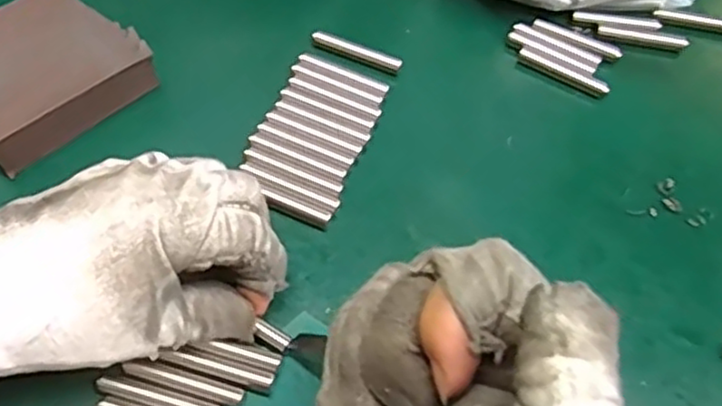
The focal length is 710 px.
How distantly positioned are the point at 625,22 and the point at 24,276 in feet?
1.070

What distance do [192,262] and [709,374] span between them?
212 millimetres

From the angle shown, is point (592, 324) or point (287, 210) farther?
point (287, 210)

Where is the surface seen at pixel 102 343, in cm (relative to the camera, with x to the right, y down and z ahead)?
(-8.6, 4.6, 23.6)

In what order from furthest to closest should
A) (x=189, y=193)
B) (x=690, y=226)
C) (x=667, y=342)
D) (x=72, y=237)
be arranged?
(x=690, y=226), (x=667, y=342), (x=189, y=193), (x=72, y=237)

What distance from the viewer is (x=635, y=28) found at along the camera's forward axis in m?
0.391

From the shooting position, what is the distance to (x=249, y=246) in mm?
258

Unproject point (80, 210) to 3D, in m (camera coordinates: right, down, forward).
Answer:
(-0.094, 0.003, 0.239)

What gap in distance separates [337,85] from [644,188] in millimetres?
155

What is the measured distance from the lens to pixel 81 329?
0.754 feet

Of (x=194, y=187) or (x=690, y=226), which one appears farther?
(x=690, y=226)

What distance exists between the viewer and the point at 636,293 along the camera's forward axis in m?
0.308

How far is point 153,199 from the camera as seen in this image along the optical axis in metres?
0.243

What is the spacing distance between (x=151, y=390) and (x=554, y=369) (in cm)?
17.1

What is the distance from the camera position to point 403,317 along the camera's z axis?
0.190m

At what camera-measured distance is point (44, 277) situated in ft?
0.735

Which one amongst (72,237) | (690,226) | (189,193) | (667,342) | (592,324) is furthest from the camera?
(690,226)

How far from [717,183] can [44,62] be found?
31.8cm

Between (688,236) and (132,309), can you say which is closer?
(132,309)

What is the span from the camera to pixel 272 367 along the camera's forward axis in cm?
27.0

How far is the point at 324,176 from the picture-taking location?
32.1 centimetres

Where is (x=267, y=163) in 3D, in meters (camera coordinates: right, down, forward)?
(-0.043, -0.018, 0.323)

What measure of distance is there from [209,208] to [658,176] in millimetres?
215
